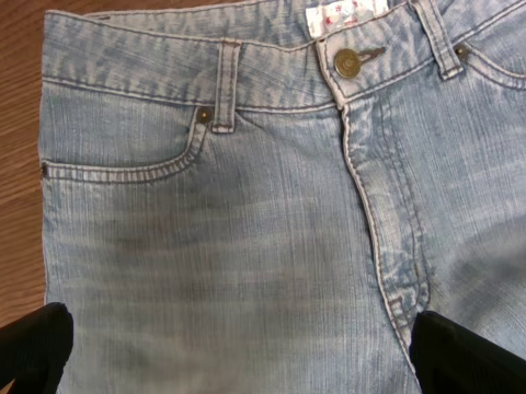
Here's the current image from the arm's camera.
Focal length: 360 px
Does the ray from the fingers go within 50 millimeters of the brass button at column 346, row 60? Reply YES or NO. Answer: NO.
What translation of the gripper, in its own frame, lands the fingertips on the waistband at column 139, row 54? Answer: 6.7 centimeters left, then 5.5 centimeters up, then 17.2 centimeters forward.
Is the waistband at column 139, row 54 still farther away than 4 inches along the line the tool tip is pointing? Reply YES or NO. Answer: YES.
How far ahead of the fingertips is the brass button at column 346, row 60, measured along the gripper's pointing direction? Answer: Roughly 16.4 centimeters.
